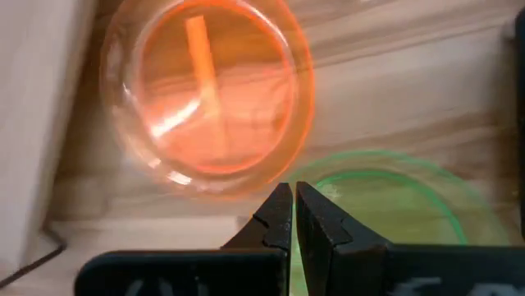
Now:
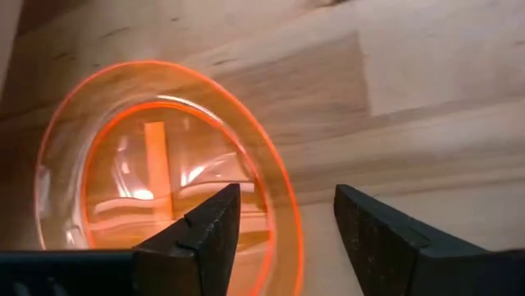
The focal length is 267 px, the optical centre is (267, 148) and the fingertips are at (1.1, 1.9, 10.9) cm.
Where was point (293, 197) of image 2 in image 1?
[311, 64]
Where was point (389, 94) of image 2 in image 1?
out of view
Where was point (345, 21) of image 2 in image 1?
out of view
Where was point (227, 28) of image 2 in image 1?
out of view
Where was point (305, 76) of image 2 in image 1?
out of view
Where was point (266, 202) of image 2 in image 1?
[292, 69]
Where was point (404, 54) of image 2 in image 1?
out of view
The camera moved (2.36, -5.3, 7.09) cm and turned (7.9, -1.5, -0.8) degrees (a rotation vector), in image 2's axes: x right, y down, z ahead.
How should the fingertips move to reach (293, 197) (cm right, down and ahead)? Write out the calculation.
Match in image 1: (311, 64)
Lens distortion: small
Corrected for the turn = (311, 64) rotated by (-7.9, 1.5, 0.8) degrees = (318, 103)
Shift in y = 103 - 197 = -94 px
Pixels from centre = 103 - 148 = -45 px
Depth = (focal length * move down - pixels from centre * move ahead) / shift = (267 * (-5.3) - (-45) * 7.09) / (-94) = (-1415.1 - (-319.05)) / (-94) = -1096.05 / (-94) = 11.7 cm
Right of the camera = (x - centre x) * depth / focal length = (293 - 267) * 11.7 / 267 = 1.1 cm
Down from the camera = (y - centre y) * depth / focal length = (197 - 148) * 11.7 / 267 = 2.1 cm
Offset = (right, down, depth) - fingertips = (1.1, 2.1, 11.7) - (1.1, 1.9, 10.9) = (0.0, 0.2, 0.8) cm
If I closed now, would that point be between the fingertips? maybe
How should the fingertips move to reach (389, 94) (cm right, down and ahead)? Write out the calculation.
Match in image 1: out of view, so can't triangulate
Estimated depth: about 9.9 cm
Right of the camera = (x - centre x) * depth / focal length = (389 - 267) * 9.9 / 267 = 4.5 cm
Down from the camera = (y - centre y) * depth / focal length = (94 - 148) * 9.9 / 267 = -2.0 cm
Offset = (right, down, depth) - fingertips = (4.5, -2.0, 9.9) - (1.1, 1.9, 10.9) = (3.4, -3.9, -1.0) cm
If I closed now, would that point be between the fingertips? no
